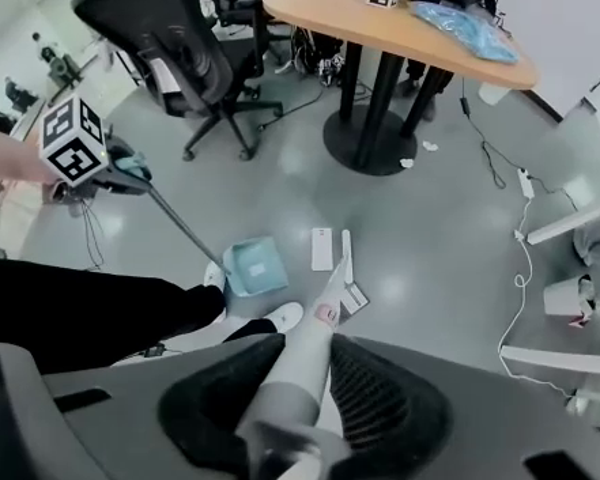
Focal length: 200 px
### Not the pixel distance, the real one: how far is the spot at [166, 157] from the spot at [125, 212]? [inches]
17.8 inches

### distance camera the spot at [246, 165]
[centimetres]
110.5 centimetres

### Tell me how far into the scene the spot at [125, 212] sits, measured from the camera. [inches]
43.1 inches

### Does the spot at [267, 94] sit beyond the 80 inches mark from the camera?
no

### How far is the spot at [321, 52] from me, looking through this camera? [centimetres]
111.9 centimetres

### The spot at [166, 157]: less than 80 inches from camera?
yes

